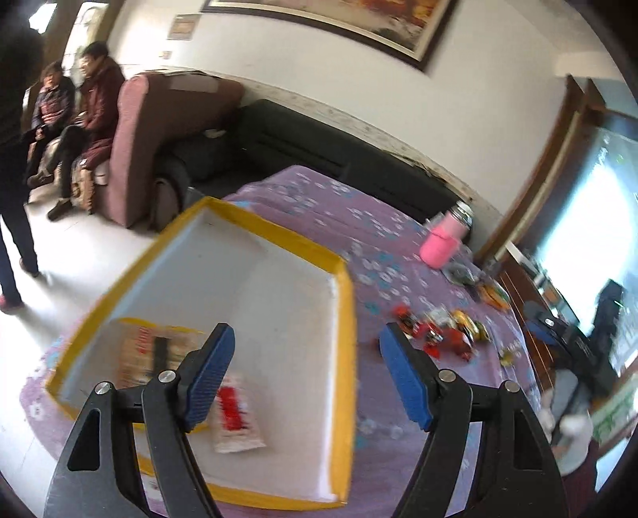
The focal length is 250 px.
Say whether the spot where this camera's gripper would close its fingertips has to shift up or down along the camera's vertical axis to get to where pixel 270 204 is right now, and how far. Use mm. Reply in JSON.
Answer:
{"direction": "up", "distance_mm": 136}

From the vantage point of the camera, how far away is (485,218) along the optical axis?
1608mm

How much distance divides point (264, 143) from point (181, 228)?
4.618 ft

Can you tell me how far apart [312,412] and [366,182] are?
4.951ft

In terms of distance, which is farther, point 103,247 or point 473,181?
point 473,181

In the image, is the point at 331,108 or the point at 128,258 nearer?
the point at 128,258

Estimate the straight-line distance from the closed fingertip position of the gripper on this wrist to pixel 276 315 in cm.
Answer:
15.0

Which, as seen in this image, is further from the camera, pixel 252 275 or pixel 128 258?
pixel 128 258

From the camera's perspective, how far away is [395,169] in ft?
4.840

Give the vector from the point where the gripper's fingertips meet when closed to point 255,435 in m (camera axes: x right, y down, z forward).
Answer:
(-0.041, 0.105, 0.028)

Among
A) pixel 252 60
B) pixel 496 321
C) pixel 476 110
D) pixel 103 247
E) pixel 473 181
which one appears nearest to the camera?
pixel 496 321

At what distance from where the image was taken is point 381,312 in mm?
365

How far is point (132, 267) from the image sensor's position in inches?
7.24

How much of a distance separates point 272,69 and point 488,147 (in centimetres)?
174.2

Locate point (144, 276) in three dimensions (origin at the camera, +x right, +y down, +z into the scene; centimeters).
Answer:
(-16.5, 1.5, 21.0)

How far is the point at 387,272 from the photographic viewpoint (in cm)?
46.2

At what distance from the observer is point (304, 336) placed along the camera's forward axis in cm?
26.9

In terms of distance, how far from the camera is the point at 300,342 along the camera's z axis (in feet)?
0.852

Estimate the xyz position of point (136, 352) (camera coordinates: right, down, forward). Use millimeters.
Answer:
(-134, 71, 149)

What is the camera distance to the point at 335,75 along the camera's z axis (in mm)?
1370

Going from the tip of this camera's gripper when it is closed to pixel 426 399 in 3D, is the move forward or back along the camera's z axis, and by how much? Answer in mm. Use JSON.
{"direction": "back", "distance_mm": 66}

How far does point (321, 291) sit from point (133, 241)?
131.5 centimetres

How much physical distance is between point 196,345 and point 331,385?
141 mm

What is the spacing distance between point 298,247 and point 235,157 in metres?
1.354

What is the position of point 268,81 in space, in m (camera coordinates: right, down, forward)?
(-0.289, -1.346, 1.466)

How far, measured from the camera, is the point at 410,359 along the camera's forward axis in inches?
3.27

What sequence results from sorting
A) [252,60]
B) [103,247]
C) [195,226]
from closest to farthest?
[195,226]
[103,247]
[252,60]
